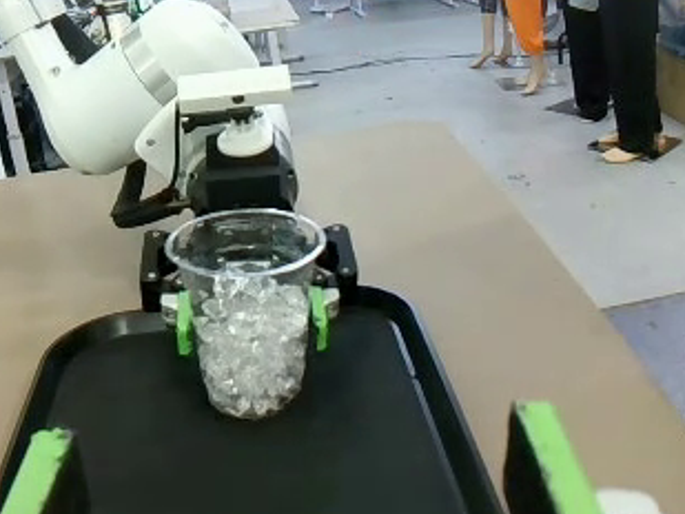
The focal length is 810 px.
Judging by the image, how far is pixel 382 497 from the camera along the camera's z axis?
0.389 m

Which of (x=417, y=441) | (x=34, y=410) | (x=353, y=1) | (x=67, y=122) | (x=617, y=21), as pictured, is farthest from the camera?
(x=353, y=1)

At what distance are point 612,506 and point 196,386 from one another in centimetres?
40.5

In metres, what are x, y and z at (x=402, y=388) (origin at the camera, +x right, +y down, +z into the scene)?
(0.036, 0.077, 0.469)

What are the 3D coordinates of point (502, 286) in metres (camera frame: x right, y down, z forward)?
(0.114, 0.022, 0.570)

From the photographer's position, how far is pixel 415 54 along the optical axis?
5.242 meters

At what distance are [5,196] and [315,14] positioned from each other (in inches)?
202.12

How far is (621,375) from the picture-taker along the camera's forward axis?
453mm

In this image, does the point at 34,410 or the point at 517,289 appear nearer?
the point at 34,410

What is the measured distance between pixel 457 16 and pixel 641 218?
354.6 cm

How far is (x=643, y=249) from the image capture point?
256.5 cm

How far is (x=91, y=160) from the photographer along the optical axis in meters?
0.665

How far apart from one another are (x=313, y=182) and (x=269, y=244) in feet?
1.180

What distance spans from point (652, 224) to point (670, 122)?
1.216 metres

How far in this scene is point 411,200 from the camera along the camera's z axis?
0.735m

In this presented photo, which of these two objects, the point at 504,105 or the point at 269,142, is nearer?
the point at 269,142

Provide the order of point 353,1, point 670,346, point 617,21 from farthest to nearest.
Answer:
point 353,1 > point 617,21 > point 670,346

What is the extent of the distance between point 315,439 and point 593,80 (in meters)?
3.608

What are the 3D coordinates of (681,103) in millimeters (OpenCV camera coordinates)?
(1627, -688, 3577)

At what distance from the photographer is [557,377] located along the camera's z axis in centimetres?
46.2

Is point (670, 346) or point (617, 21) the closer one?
point (670, 346)

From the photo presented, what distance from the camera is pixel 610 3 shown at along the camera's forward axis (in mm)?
3095

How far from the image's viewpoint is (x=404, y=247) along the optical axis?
649 mm
